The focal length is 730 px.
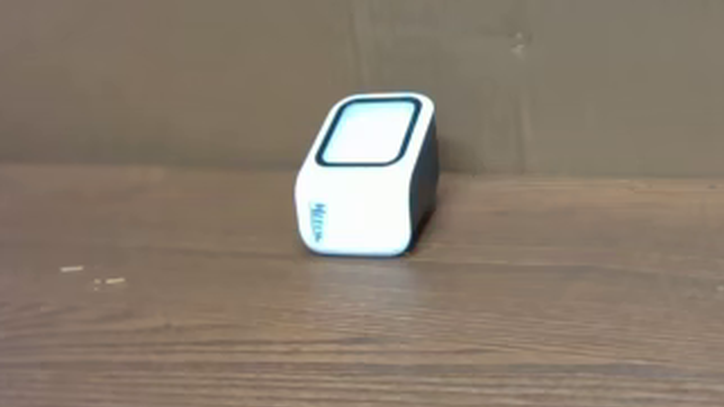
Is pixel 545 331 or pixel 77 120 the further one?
pixel 77 120

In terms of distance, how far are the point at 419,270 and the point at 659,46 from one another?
26.1 cm

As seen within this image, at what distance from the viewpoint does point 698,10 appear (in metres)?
0.53

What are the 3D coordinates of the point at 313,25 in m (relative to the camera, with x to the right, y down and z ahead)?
(-0.042, -0.163, 0.683)

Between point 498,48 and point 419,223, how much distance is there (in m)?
0.17

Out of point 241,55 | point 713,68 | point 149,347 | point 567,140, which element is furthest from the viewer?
point 241,55

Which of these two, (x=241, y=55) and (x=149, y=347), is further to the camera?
(x=241, y=55)

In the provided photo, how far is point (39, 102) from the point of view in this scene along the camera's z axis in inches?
35.21

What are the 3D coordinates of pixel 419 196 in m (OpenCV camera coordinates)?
(0.045, -0.005, 0.557)

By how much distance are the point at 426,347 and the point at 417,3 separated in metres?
0.32

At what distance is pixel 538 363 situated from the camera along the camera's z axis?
0.40 meters

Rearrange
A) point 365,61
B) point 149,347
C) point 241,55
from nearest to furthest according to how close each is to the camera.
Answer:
1. point 149,347
2. point 365,61
3. point 241,55

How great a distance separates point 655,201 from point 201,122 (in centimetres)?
47.3

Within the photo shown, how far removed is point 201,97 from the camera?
2.566 ft

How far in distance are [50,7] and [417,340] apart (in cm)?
59.8

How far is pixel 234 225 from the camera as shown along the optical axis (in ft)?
2.11

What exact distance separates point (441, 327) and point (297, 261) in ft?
0.49

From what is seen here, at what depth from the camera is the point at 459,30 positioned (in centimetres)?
62.0

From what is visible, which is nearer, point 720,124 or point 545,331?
point 545,331

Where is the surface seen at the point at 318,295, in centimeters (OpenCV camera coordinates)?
(-2.8, 6.4, 51.5)

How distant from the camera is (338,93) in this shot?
2.305 feet

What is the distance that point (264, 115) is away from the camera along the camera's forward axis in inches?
29.75

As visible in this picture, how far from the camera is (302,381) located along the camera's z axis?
0.43 m
